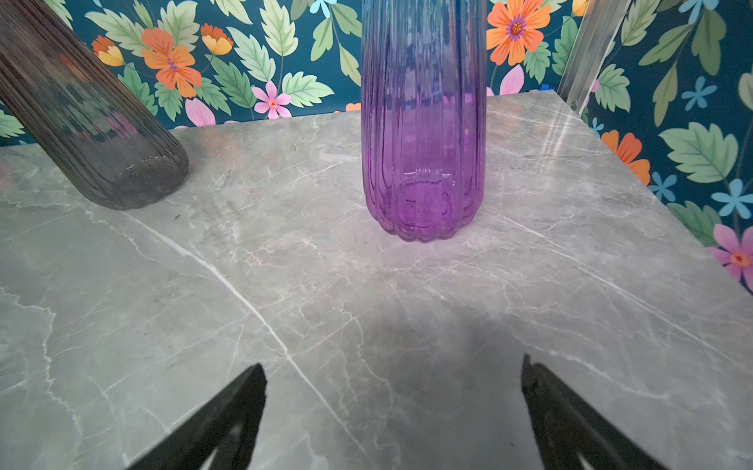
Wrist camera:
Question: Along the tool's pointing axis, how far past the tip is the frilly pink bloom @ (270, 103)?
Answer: 38.2 centimetres along the approach axis.

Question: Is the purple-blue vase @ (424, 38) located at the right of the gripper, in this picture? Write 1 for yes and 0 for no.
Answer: 1

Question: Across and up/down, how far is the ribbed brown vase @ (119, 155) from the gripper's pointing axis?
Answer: Move 27.4 centimetres to the left and 3.2 centimetres up.

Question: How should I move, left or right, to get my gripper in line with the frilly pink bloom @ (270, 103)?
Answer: It's left for the frilly pink bloom @ (270, 103).

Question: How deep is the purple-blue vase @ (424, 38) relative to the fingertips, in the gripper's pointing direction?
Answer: Estimated 10.8 centimetres.

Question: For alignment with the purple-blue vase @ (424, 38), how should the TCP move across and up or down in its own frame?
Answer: Aligning the claw with the purple-blue vase @ (424, 38) in the end effector's frame takes 1.8 centimetres to the right and 11.1 centimetres up.

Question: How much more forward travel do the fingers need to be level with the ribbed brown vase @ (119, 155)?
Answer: 20.2 centimetres ahead.

